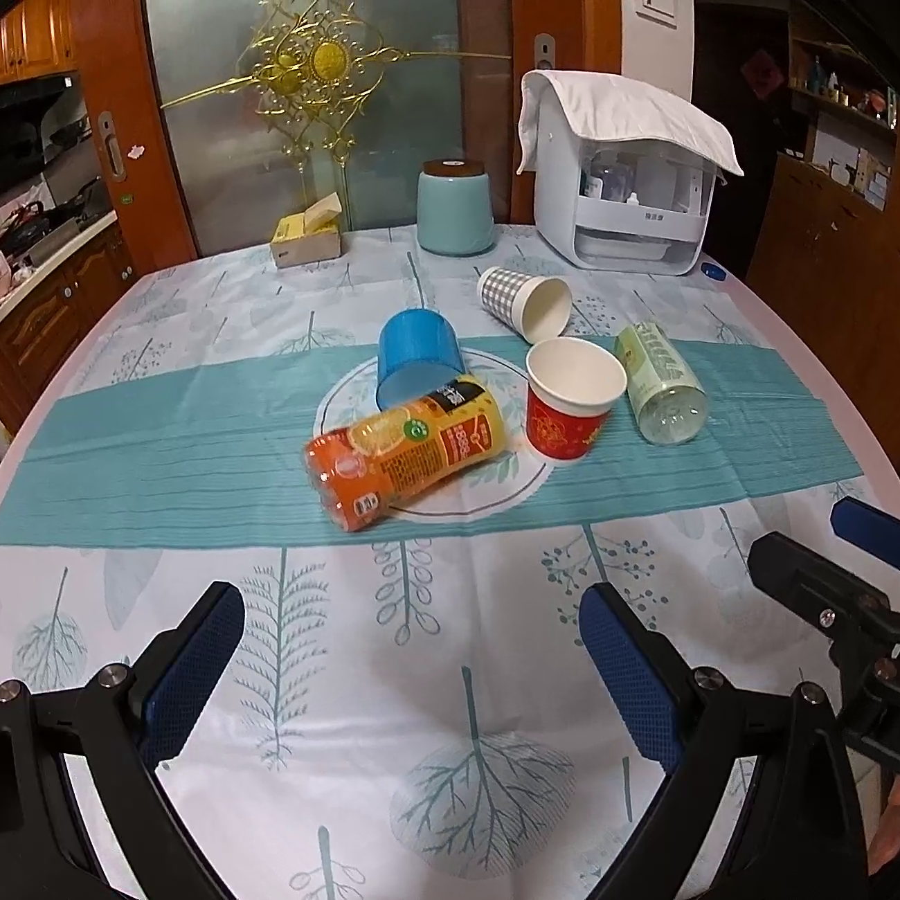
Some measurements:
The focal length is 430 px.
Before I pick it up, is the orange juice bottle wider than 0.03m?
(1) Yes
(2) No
1
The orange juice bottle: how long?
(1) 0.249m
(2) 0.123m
2
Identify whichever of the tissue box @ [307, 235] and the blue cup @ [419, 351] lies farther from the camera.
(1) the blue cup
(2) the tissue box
2
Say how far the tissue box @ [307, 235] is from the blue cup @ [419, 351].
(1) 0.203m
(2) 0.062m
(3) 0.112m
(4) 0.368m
4
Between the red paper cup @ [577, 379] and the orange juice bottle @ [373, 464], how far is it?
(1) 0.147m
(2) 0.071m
1
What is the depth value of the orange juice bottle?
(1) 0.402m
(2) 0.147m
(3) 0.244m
3
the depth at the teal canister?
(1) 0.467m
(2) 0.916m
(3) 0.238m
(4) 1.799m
1
